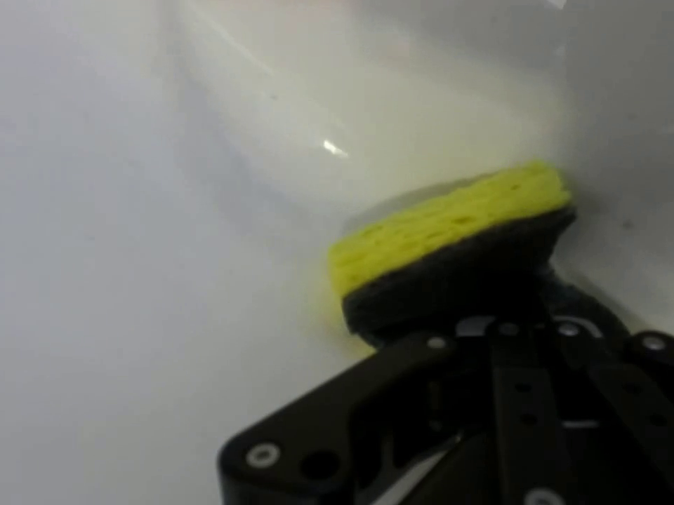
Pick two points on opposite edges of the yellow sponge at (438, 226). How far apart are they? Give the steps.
Real size ≈ 7.1 cm
Opposite edges: (330, 271), (559, 177)
Apparent size = √((559 − 330)² + (271 − 177)²) = 248 px
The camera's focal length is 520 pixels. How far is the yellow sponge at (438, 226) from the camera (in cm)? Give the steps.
Depth = focal length × real size / apparent size = 520 × 7.1 / 248 = 14.9 cm
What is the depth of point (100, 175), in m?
0.163
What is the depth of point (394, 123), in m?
0.151
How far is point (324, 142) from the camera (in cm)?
15.6
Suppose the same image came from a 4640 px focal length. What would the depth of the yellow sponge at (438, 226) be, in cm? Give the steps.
Depth = focal length × real size / apparent size = 4640 × 7.1 / 248 = 132.8 cm
